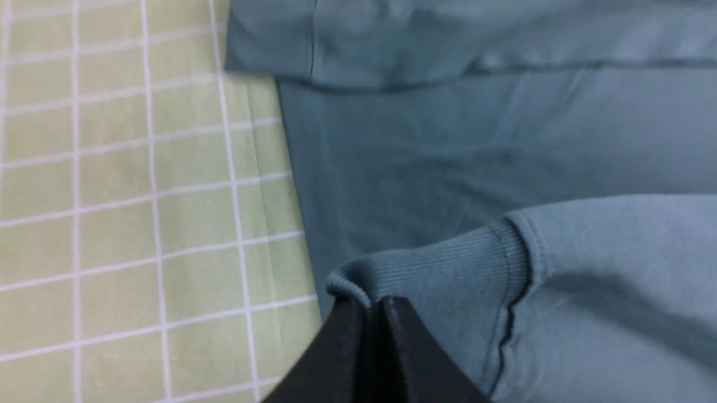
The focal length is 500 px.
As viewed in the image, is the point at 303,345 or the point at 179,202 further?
the point at 179,202

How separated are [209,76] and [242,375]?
191mm

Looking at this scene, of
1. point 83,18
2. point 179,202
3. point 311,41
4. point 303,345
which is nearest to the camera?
point 303,345

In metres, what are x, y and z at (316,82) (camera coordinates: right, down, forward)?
(-0.029, -0.081, 0.327)

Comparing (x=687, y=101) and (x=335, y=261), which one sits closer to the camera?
(x=335, y=261)

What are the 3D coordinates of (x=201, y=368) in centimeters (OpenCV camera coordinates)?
(-8.6, 8.6, 27.3)

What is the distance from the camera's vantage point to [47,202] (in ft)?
1.011

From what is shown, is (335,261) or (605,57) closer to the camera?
(335,261)

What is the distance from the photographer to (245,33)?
329 mm

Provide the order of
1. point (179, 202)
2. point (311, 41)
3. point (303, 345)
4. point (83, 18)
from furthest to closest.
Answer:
point (83, 18)
point (311, 41)
point (179, 202)
point (303, 345)

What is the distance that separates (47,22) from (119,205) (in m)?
0.155

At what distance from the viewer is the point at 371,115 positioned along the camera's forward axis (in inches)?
12.67

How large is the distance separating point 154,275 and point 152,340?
0.037 metres

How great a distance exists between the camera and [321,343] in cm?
9.1

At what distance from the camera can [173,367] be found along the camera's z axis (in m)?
0.274

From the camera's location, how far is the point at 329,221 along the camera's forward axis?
11.76 inches

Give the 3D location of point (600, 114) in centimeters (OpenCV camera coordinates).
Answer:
(14.8, -5.8, 31.5)

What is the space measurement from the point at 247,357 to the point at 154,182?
0.122 metres

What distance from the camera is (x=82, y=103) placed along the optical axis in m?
0.331

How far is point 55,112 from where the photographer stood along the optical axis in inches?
12.97

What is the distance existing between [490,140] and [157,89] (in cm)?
21.8

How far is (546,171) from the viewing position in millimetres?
308

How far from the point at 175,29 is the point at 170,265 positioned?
0.167 meters
